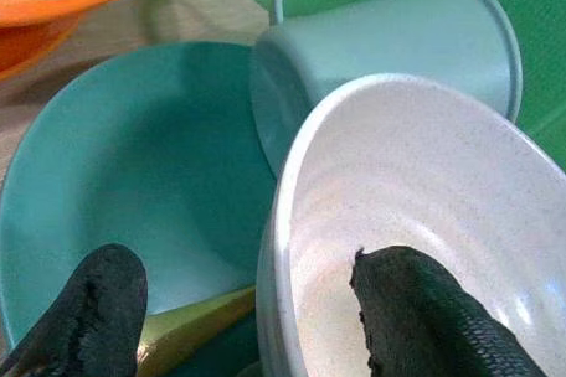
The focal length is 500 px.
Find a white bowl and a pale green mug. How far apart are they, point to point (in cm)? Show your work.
White bowl: at (329, 267), depth: about 17.0 cm
Pale green mug: at (391, 36), depth: about 16.7 cm
Gap across the image: about 8.0 cm
Depth gap = 17.0 - 16.7 = 0.3 cm
Total distance = sqrt(gap across the image^2 + depth gap^2) = sqrt(8.0^2 + 0.3^2) = 8.0 cm
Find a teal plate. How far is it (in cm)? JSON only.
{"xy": [132, 169], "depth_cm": 17.4}
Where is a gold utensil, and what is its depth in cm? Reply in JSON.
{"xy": [186, 323], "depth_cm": 15.0}
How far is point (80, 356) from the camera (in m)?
0.067
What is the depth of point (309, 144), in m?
0.115
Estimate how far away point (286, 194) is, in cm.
9.6
